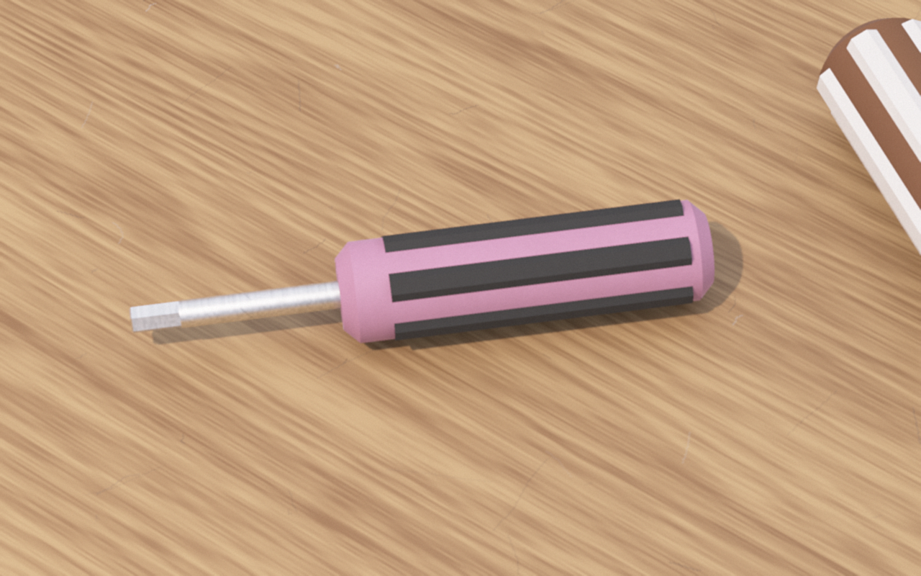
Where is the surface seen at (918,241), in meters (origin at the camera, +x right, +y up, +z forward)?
(0.093, 0.009, 0.614)

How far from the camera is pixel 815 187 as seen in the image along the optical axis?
25.31 inches

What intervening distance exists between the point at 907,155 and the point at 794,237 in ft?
0.104

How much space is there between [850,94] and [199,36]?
5.77 inches

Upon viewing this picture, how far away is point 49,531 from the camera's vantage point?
0.595 m

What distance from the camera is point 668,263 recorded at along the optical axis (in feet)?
1.995

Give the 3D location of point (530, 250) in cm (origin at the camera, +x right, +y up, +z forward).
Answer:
(1.4, 0.7, 60.8)

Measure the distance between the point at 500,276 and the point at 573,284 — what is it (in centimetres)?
1.5

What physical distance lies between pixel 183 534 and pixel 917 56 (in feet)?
0.596

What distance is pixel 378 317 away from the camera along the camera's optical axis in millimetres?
607

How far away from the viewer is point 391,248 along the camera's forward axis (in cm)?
60.8

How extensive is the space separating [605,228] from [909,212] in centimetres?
6.3

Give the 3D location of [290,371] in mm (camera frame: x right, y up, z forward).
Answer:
(-35, -17, 617)

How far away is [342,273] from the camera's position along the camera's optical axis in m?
0.608

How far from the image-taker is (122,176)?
650 millimetres

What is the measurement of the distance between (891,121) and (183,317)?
15.1 cm

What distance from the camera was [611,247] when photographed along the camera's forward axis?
23.94 inches

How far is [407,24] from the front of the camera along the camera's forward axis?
0.674 metres
